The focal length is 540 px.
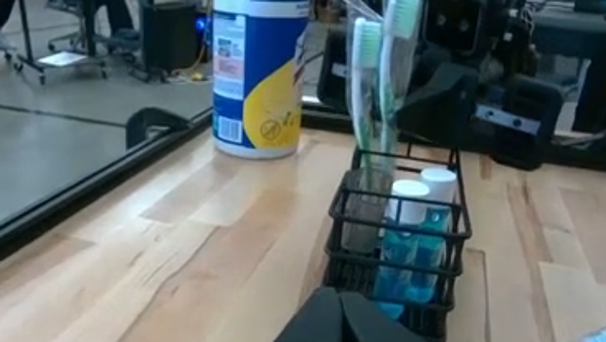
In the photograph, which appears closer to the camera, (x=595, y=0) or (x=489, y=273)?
(x=489, y=273)

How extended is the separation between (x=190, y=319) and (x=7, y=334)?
0.123 meters

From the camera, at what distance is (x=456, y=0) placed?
1.354 feet

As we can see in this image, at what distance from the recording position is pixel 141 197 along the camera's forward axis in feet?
1.791

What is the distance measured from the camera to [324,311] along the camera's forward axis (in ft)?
0.304

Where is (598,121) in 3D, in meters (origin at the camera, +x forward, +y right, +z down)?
(1.087, 0.587, -0.097)

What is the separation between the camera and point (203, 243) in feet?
1.537

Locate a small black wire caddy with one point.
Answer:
(344,232)

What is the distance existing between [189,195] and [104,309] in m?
0.195

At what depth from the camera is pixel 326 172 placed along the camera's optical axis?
0.643 metres

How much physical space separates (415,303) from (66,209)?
1.113 ft

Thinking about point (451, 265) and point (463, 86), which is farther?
point (463, 86)

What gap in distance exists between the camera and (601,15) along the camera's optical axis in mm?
1175

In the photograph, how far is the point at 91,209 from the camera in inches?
20.24

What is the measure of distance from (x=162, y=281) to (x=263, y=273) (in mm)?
81

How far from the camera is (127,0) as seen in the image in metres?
4.086

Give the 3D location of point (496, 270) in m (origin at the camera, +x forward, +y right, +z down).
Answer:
(0.467, 0.169, 0.087)

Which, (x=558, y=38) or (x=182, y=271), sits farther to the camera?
(x=558, y=38)
